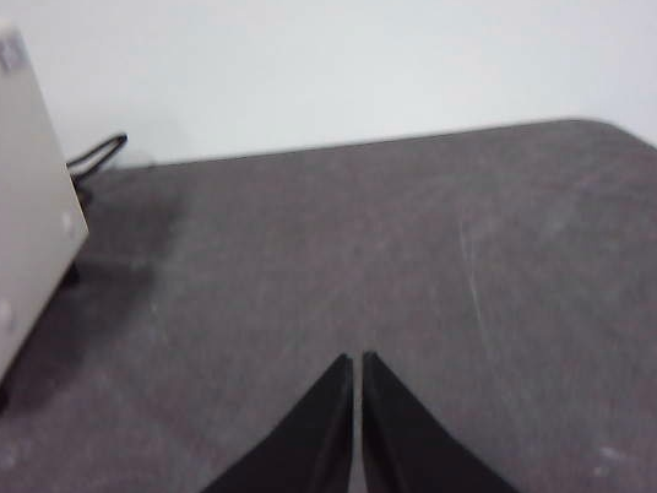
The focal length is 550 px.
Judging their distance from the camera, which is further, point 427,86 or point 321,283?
point 427,86

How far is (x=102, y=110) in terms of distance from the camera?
68.3 cm

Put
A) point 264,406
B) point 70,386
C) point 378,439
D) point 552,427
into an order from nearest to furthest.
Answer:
point 378,439, point 552,427, point 264,406, point 70,386

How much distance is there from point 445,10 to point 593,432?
525 mm

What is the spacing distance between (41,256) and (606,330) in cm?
38.8

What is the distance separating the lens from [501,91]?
71.0cm

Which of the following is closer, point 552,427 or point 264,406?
point 552,427

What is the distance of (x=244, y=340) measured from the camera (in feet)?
1.267

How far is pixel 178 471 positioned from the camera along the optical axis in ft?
0.969

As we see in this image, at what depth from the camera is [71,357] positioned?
387 millimetres

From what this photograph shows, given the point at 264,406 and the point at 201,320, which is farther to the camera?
the point at 201,320

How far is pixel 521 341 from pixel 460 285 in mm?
75

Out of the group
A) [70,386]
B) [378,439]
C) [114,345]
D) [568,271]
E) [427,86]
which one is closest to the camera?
[378,439]

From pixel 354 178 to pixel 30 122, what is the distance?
1.090 ft

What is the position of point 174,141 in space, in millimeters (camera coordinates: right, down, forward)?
(-194, -133, 709)

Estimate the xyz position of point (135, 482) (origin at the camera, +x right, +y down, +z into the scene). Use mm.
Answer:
(-99, 122, 292)

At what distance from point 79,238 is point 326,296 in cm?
21.1

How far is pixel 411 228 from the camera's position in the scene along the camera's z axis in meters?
0.509

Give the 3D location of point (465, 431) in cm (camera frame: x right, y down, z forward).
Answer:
(7.5, 10.1, 30.0)

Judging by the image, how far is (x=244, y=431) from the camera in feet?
1.034

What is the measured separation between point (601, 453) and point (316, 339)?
18.4cm

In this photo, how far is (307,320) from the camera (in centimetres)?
40.0

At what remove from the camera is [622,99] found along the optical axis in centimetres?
72.7
